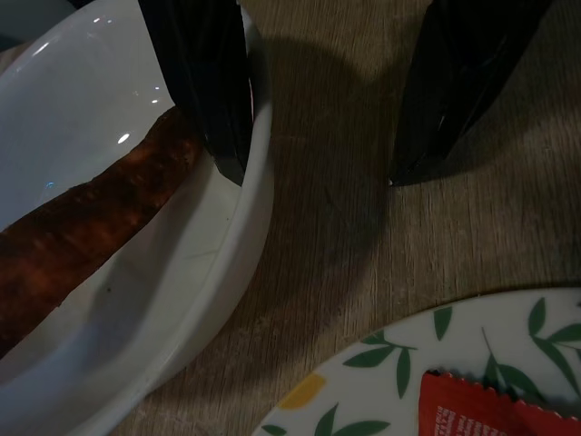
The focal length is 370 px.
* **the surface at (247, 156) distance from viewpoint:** 8.8 centimetres.
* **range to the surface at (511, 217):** 9.4 centimetres.
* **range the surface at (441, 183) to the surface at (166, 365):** 8.4 centimetres.
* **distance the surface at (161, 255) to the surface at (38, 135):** 8.9 centimetres.
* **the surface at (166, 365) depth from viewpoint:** 6.8 centimetres.
